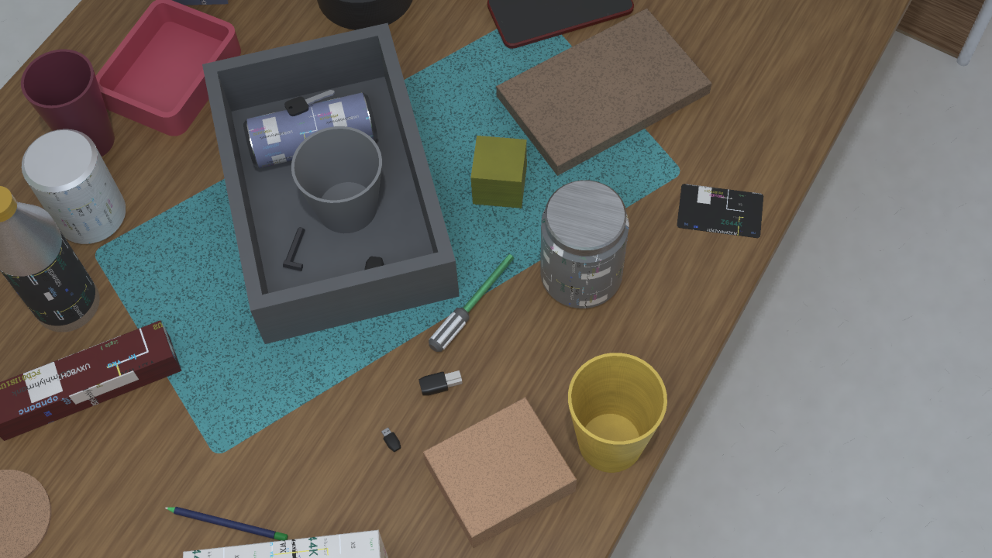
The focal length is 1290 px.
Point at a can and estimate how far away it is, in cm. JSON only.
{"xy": [74, 185], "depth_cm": 125.0}
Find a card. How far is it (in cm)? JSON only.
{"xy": [720, 211], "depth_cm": 134.3}
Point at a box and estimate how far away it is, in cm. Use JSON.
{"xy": [602, 91], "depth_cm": 139.4}
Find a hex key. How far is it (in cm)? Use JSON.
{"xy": [294, 250], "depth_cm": 132.2}
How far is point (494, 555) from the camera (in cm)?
118.0
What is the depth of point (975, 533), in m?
1.887
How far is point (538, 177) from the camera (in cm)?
136.8
